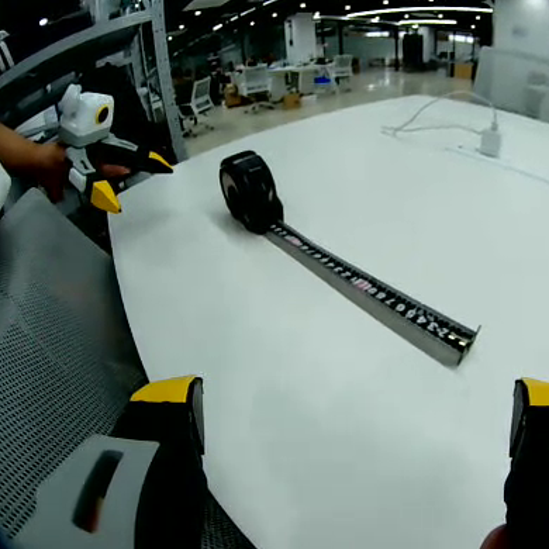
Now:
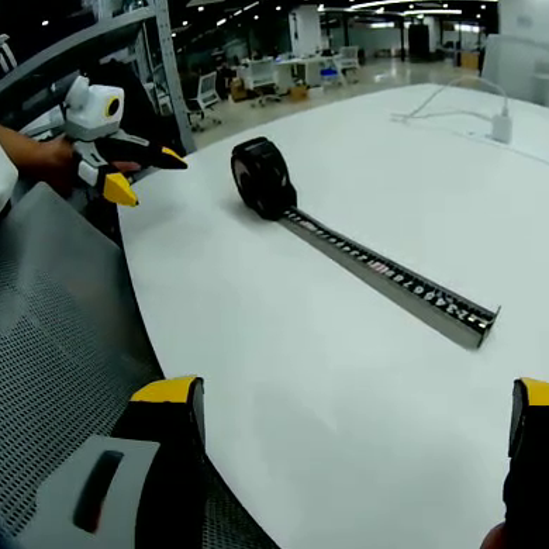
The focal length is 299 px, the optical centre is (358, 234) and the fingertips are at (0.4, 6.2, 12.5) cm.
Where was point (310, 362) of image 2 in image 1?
[293, 375]
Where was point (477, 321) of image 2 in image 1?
[457, 339]
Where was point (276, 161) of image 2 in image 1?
[263, 175]
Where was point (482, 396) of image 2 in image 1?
[463, 410]
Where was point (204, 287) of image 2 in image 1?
[190, 297]
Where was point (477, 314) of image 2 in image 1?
[457, 332]
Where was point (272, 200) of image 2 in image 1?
[258, 215]
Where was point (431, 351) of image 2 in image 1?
[412, 367]
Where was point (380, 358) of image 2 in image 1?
[361, 373]
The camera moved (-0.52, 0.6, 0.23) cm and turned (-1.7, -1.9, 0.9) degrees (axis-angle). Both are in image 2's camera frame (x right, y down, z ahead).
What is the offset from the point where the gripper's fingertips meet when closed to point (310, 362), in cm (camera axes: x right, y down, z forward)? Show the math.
Match in image 1: (293, 375)
Lens distortion: too large to triangulate
Depth by eye ≈ 17.9 cm
Right of the camera ≈ -3.1 cm
Down from the camera ≈ 8.3 cm
From the fingertips = (right, down, depth) - fingertips = (-3.1, 8.3, 17.9) - (0.4, 6.2, 12.5) = (-3.5, 2.1, 5.4) cm
Would closing now pinch that exact spot? no
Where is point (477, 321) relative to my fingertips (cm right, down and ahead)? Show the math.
Match in image 1: (457, 339)
Lens distortion: too large to triangulate
Depth by eye ≈ 18.4 cm
Right of the camera ≈ 8.0 cm
Down from the camera ≈ 5.9 cm
From the fingertips = (right, down, depth) - fingertips = (8.0, 5.9, 18.4) - (0.4, 6.2, 12.5) = (7.6, -0.3, 5.9) cm
Would closing now pinch that exact spot? no
